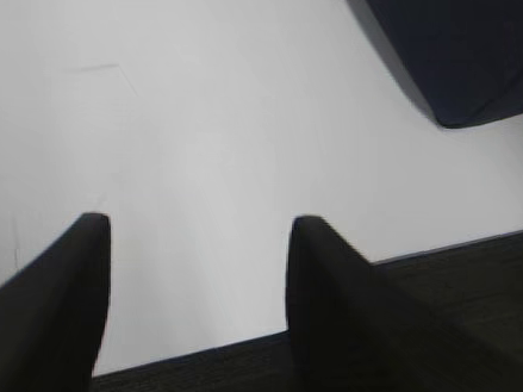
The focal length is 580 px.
Q: By how much, and which way, is the lunch bag located at (464, 0) off to the side of the gripper?
A: 14.7 centimeters right
Q: What vertical jog, in the tool frame, puts the fingertips in line with the lunch bag located at (464, 0)?
A: 2.7 centimeters up
Q: find the forward offset of the lunch bag located at (464, 0) from the fingertips along the gripper's pointing direction
A: 23.9 centimeters
